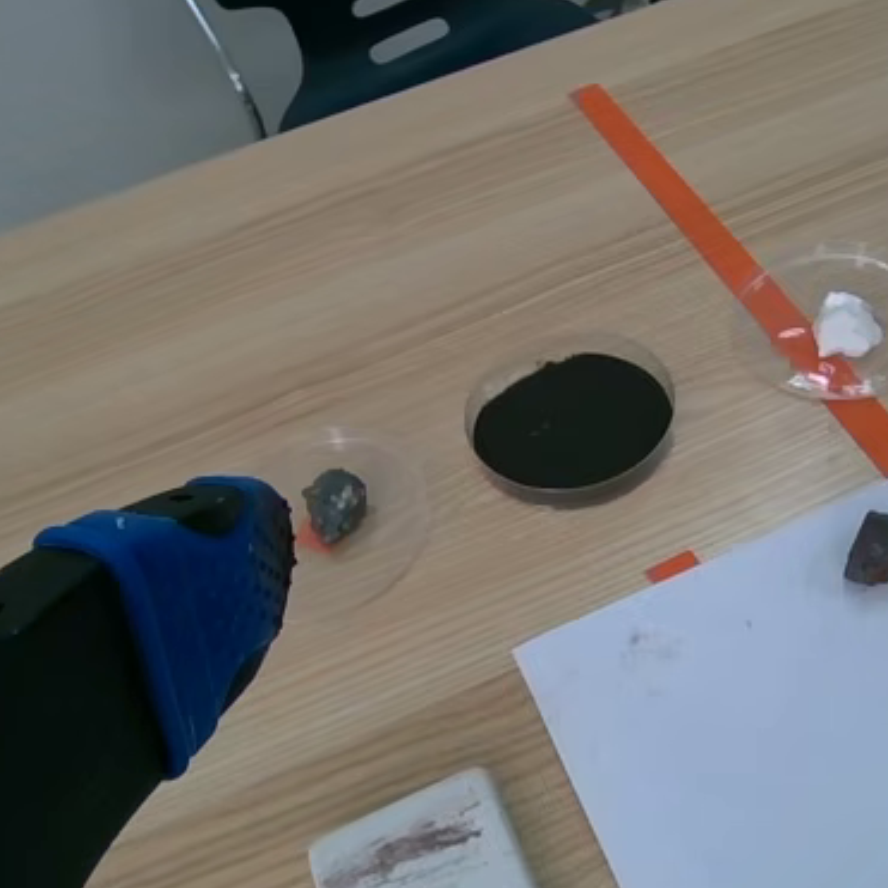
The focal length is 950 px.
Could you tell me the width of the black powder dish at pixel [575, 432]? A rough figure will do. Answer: The black powder dish at pixel [575, 432]: about 9 centimeters.
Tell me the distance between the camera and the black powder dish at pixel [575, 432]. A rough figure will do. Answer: 40 centimeters or so.
